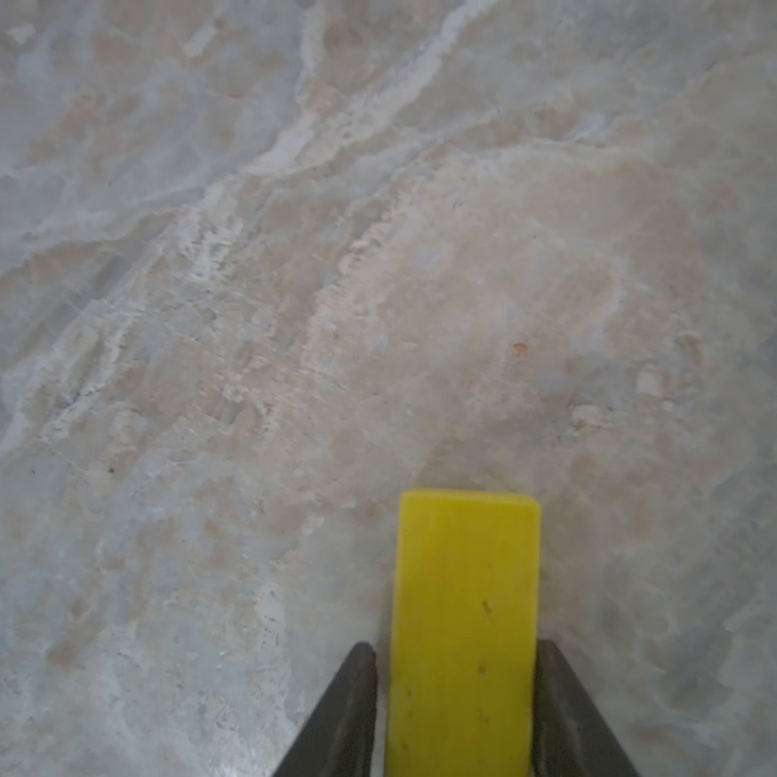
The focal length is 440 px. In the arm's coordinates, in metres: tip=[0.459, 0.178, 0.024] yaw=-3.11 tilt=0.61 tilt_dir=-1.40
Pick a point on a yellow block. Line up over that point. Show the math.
Yellow block: at (465, 572)
Spot straight below the gripper: (454, 660)
Gap right in the picture ≈ 0.004 m
Gap up in the picture ≈ 0.019 m
Picture right, in the arm's axes = (cos(yaw), sin(yaw)) = (cos(-3.11), sin(-3.11)) = (-1.000, -0.032)
Picture up, in the arm's axes = (-sin(yaw), cos(yaw)) = (0.032, -1.000)
Move = gap right × picture right + gap up × picture up = 0.004 × (-1.000, -0.032) + 0.019 × (0.032, -1.000) = (-0.003, -0.019) m
Target = tip + move = (0.459, 0.178) + (-0.003, -0.019) = (0.456, 0.159) m
Length of the move = √((-0.003)² + (-0.019)²) = 0.019 m
Lined up to begin with (within 0.02 m)? 0.019 < 0.02, so yes
